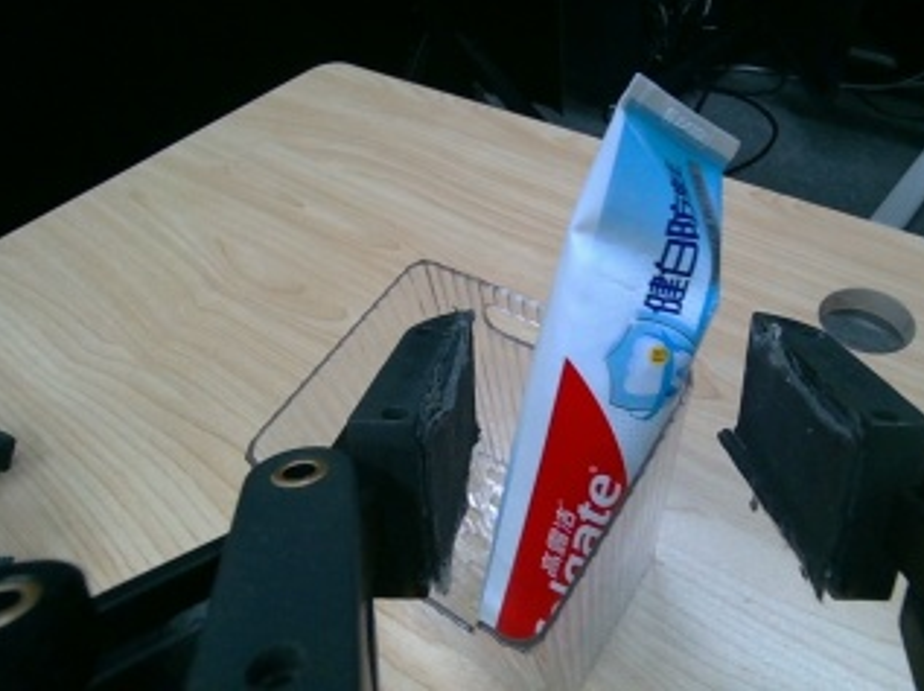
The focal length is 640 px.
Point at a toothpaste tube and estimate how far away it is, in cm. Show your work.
Position in the image: (633, 290)
Endpoints: (539, 347), (682, 387)
Size in the image = sqrt((682 - 539)^2 + (387 - 347)^2) = 148 px
Real size ≈ 4.2 cm
Distance from the camera = focal length * real size / size in the image = 640 * 4.2 / 148 = 18.2 cm
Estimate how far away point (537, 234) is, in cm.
41.4
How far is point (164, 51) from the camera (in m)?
0.860
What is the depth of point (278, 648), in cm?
4.8
